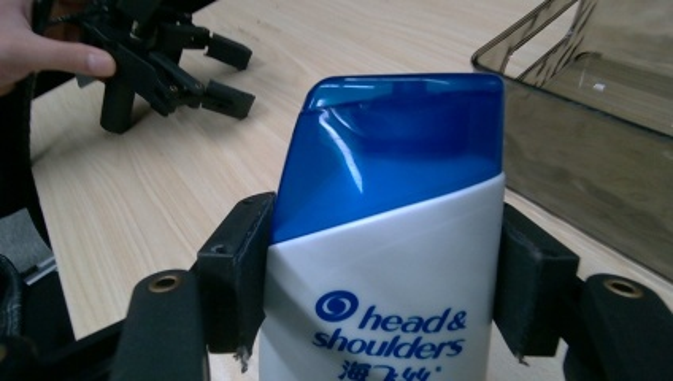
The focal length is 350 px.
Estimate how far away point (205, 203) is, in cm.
25.6
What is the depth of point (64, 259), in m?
0.251
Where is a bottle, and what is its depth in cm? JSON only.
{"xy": [381, 261], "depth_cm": 7.4}
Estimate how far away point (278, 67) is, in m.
0.347
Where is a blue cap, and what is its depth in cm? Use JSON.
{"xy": [396, 143], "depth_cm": 7.5}
